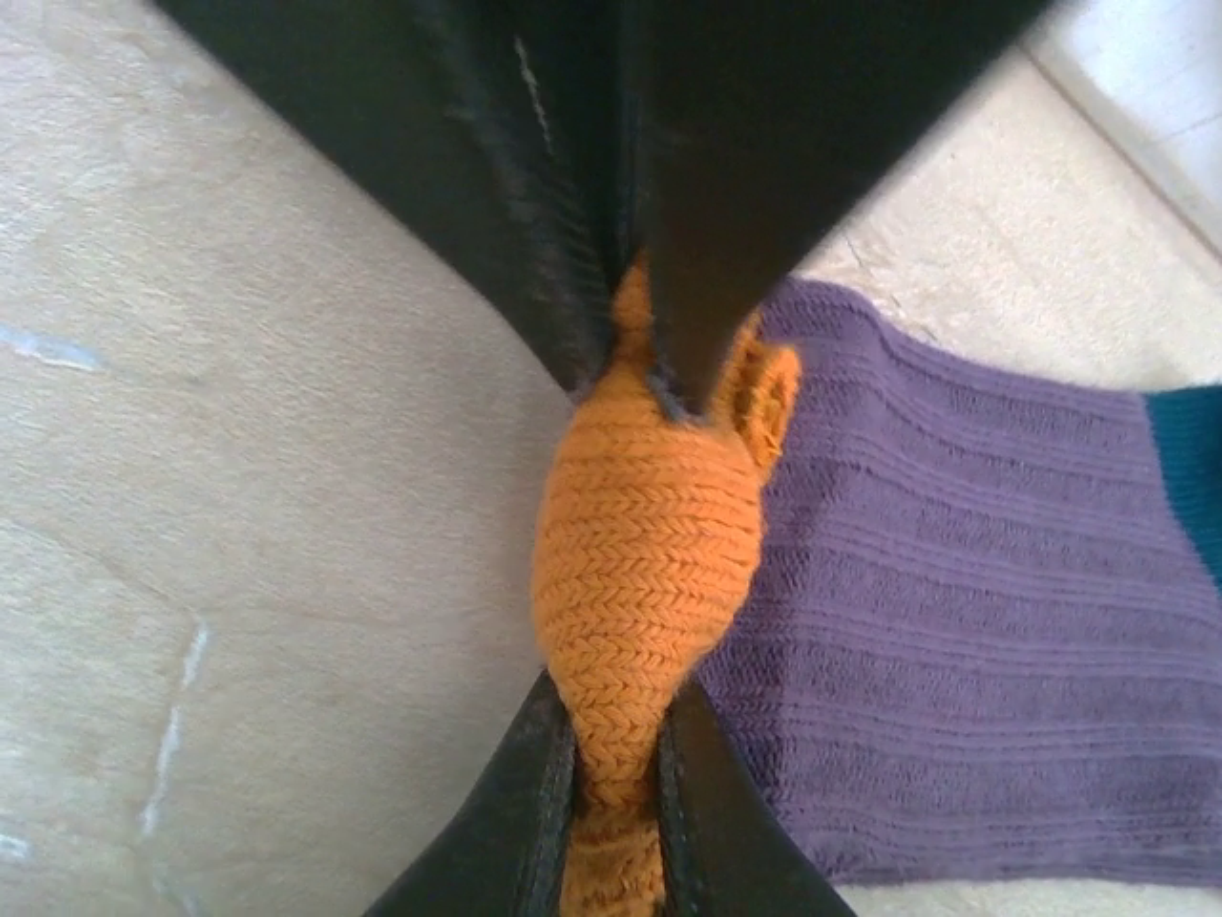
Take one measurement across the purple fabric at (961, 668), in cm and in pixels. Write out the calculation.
True span ≈ 8.6 cm
Opposite edges: (960, 878), (963, 362)
Span in pixels = √((963 − 960)² + (878 − 362)²) = 516 px
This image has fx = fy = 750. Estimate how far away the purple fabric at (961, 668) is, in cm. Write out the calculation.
Distance = focal length × true span ÷ span in pixels = 750 × 8.6 ÷ 516 = 12.5 cm
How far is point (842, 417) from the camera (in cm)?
11.7
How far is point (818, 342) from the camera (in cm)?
11.7
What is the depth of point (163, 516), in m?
0.088
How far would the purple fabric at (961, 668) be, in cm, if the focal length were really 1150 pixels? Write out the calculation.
Distance = focal length × true span ÷ span in pixels = 1150 × 8.6 ÷ 516 = 19.2 cm
